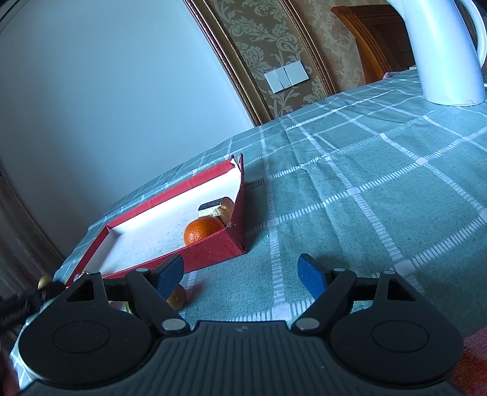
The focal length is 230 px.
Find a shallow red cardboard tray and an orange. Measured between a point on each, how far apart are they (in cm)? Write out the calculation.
Shallow red cardboard tray: pixel (224, 245), depth ≈ 20.4 cm
Orange: pixel (201, 227), depth ≈ 21.2 cm
Gap across the image ≈ 2.6 cm
Depth gap = 21.2 - 20.4 = 0.8 cm
Distance = √(gap across the image² + depth gap²) = √(2.6² + 0.8²) = 2.7 cm
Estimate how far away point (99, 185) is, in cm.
89.8
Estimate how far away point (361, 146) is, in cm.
27.0
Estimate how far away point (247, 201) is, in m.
0.30
